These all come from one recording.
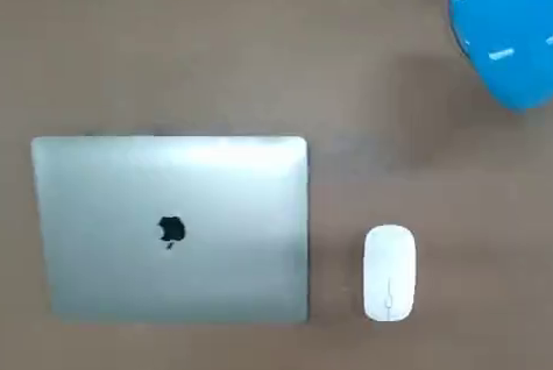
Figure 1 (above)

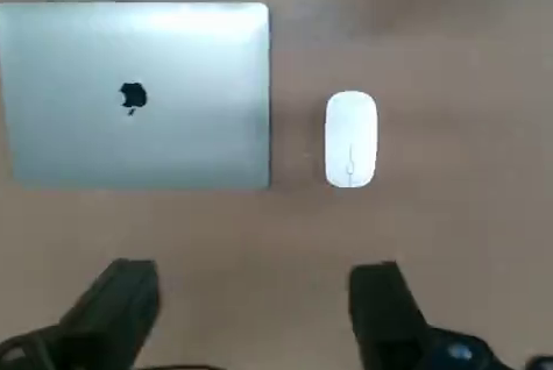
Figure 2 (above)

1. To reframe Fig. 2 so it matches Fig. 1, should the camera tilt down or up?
up
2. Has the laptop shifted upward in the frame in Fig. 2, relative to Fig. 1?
yes
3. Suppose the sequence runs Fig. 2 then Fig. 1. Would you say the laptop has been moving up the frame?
no
